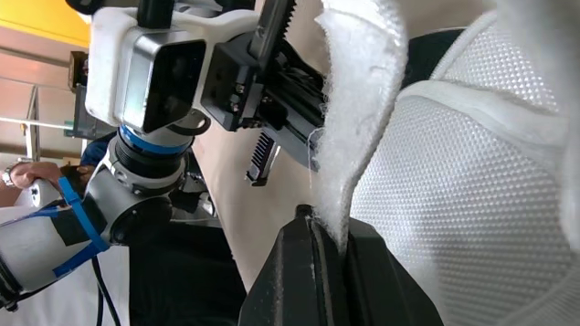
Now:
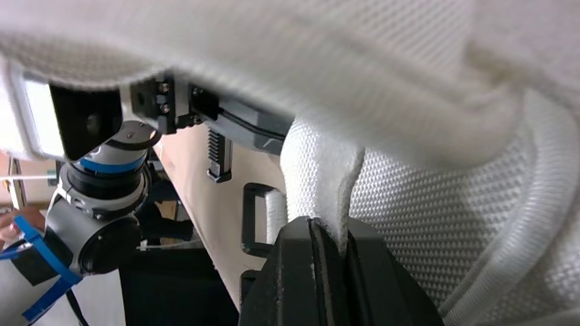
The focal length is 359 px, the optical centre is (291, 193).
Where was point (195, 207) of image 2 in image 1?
[219, 199]
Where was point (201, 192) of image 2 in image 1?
[229, 185]
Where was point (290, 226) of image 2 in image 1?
on the gripper
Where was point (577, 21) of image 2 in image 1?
out of view
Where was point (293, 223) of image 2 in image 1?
on the gripper
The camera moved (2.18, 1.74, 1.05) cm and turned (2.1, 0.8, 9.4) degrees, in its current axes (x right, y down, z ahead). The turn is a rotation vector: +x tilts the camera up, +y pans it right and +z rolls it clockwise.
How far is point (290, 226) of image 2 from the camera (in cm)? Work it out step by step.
Same point in image 1: it moves with the camera, so can't triangulate
Estimated depth ≈ 8.0 cm
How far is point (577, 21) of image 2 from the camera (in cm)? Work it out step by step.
Same point in image 1: out of view, so can't triangulate
Estimated depth ≈ 7.3 cm
